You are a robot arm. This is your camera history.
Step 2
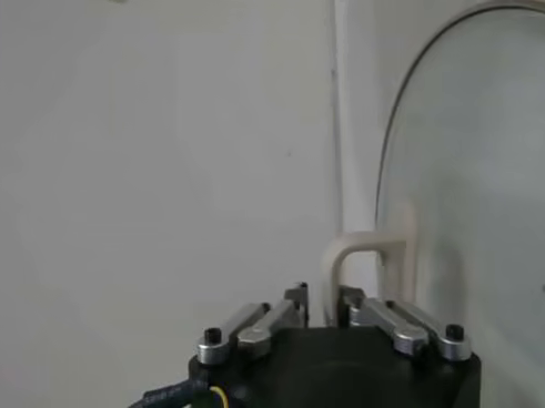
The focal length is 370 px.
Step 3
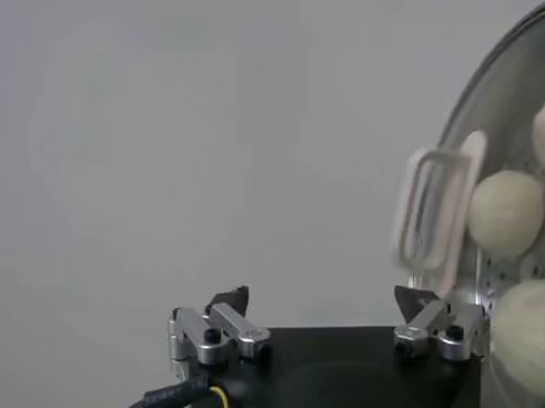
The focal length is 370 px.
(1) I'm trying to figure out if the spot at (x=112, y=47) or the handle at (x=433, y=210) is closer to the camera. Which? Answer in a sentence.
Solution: Between the spot at (x=112, y=47) and the handle at (x=433, y=210), the one closer to the camera is the handle at (x=433, y=210).
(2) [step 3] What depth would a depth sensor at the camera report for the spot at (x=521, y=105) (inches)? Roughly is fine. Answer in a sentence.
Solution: Looking through the camera, the spot at (x=521, y=105) is about 12 in away.
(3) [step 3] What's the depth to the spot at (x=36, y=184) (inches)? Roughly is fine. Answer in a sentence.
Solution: The distance from the camera to the spot at (x=36, y=184) is 24 in.
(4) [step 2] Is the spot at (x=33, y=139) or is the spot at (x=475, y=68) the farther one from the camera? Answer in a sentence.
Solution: Measured from the camera, the farther of the spot at (x=33, y=139) and the spot at (x=475, y=68) is the spot at (x=33, y=139).
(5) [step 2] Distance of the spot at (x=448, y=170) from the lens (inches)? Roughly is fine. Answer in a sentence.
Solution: The spot at (x=448, y=170) sits 8 in from the camera.
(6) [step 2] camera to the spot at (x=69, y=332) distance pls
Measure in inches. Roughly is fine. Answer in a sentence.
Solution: The camera's distance to the spot at (x=69, y=332) comes out to 22 in.
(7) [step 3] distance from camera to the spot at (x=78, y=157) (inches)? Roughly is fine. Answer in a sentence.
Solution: The range from the camera to the spot at (x=78, y=157) is 23 in.
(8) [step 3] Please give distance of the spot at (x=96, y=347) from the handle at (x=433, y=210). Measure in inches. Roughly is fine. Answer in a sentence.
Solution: The spot at (x=96, y=347) and the handle at (x=433, y=210) sit about 22 in from each other.
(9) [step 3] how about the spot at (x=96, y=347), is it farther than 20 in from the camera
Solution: Yep.
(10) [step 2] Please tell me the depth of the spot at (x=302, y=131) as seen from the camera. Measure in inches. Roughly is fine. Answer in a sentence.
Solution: In camera coordinates, the spot at (x=302, y=131) has a depth of 20 in.
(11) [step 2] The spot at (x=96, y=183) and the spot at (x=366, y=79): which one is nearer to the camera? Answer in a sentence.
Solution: Of the two, the spot at (x=96, y=183) and the spot at (x=366, y=79), the one nearest the camera is the spot at (x=366, y=79).
